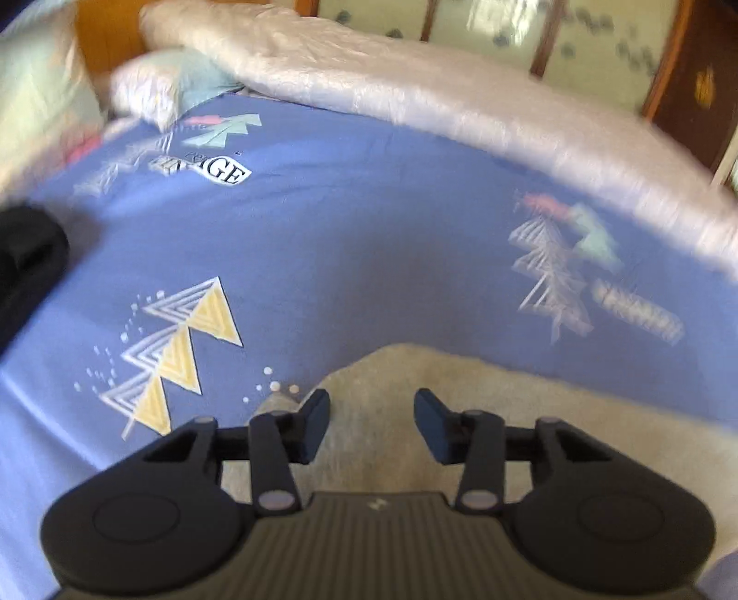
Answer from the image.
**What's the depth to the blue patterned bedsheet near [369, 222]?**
roughly 34.0 centimeters

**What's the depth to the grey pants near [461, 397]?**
roughly 23.3 centimeters

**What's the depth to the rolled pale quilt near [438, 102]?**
roughly 51.0 centimeters

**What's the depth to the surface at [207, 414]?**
roughly 19.0 centimeters

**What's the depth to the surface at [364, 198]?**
roughly 36.7 centimeters

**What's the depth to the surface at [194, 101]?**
roughly 49.9 centimeters

